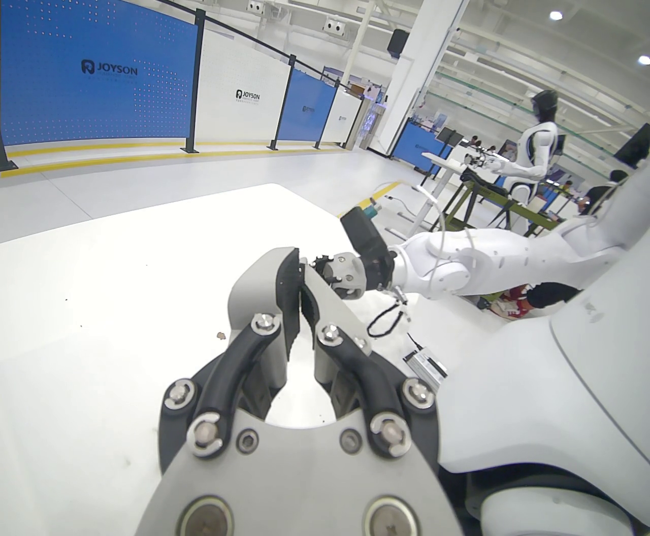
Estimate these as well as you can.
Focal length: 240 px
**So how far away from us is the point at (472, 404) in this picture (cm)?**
24.9cm.

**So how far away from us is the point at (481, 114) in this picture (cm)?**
518.1cm.

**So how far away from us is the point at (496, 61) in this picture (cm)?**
471.7cm.

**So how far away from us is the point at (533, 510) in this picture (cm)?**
17.9cm.

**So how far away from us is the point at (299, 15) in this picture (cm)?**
498.3cm.

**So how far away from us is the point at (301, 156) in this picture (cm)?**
360.0cm.

